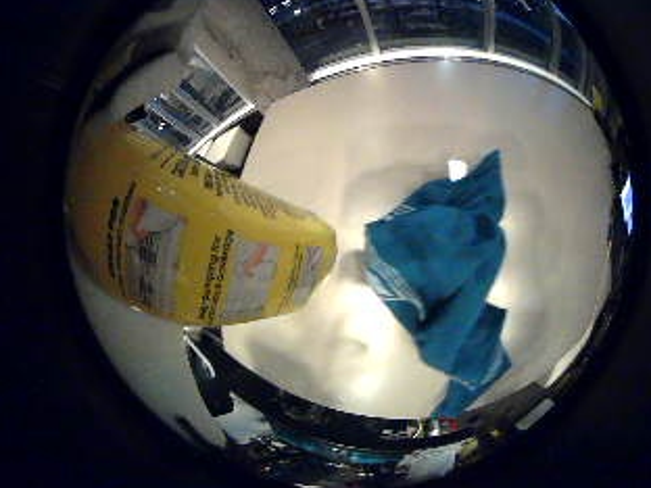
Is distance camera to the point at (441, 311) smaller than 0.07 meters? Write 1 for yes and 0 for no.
0

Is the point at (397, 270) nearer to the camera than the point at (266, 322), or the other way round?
the point at (397, 270)

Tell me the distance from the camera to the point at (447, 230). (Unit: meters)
0.145 meters

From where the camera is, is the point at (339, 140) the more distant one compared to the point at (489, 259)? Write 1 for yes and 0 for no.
1

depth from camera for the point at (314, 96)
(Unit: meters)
0.409 meters

